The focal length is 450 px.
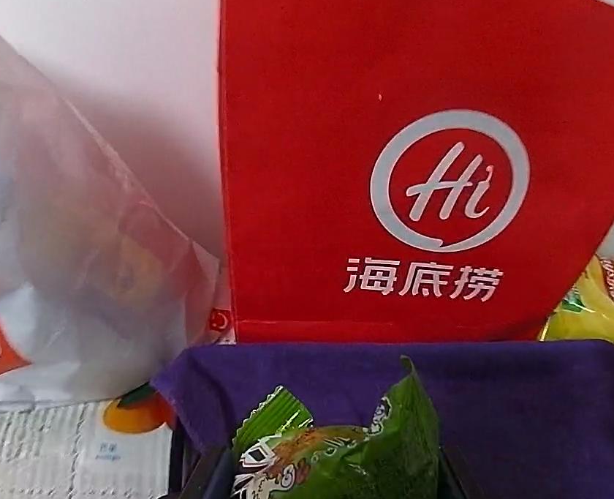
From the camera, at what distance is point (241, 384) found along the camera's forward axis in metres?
0.27

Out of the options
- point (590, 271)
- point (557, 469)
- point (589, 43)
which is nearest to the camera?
point (589, 43)

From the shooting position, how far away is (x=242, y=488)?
93 mm

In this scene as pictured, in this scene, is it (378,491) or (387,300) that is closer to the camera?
(378,491)

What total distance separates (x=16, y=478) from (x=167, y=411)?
4.65 inches

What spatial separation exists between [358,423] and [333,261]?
10.8cm

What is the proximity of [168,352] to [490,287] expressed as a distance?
8.12 inches

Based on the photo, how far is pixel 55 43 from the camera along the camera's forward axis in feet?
0.83

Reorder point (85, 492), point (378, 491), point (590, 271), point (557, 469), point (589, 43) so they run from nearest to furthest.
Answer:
point (378, 491) → point (589, 43) → point (85, 492) → point (557, 469) → point (590, 271)

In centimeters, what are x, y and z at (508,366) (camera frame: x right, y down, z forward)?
(14.6, 8.0, 29.4)

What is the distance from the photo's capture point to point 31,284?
0.18m

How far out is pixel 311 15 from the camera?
160mm

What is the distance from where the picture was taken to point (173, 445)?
22.2 cm

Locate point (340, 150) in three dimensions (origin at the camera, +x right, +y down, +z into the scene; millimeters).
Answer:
(15, -46, 203)

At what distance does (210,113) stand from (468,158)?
0.18 meters

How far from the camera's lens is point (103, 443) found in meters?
0.25

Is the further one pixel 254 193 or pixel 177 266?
pixel 177 266

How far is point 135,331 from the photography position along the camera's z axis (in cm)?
24.5

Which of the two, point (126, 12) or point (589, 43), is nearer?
point (589, 43)

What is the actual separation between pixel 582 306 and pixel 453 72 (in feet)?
0.81

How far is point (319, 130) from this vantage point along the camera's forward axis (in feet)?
0.64

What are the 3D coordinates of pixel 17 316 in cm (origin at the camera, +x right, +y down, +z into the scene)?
(-14.1, 2.5, 18.4)

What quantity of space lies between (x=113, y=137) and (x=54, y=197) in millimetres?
134
